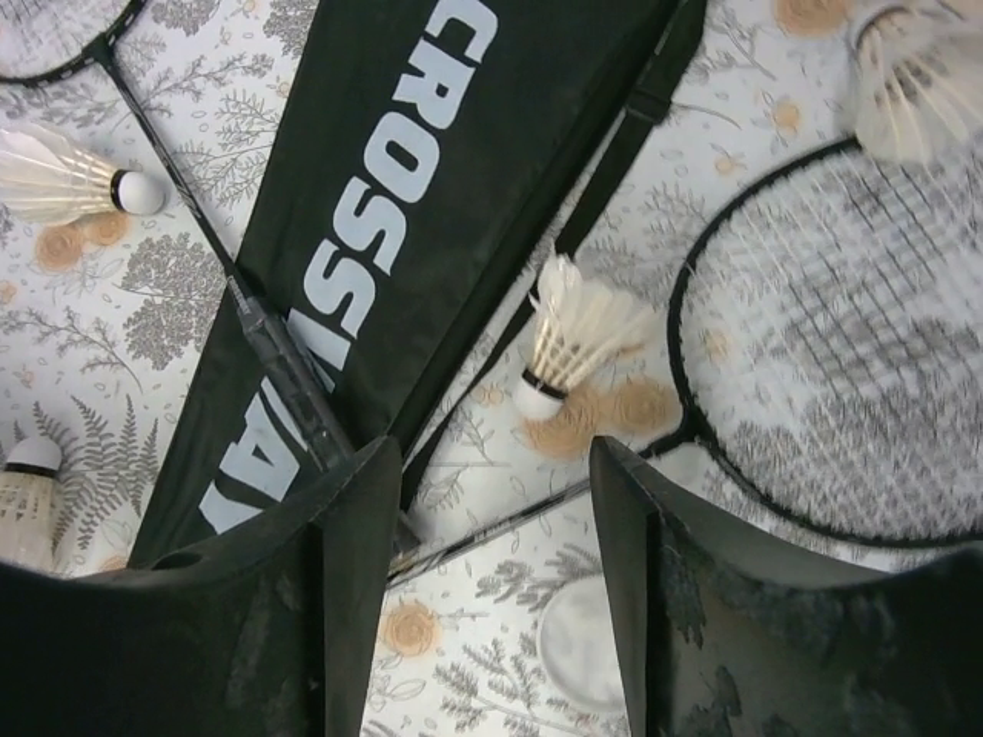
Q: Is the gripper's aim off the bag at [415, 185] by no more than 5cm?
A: No
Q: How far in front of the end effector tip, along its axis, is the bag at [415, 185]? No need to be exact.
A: About 9in along the axis.
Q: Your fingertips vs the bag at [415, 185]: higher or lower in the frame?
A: In the frame, the fingertips appear lower than the bag at [415, 185].
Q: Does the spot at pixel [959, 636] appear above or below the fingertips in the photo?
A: The spot at pixel [959, 636] appears below the fingertips in the photo.
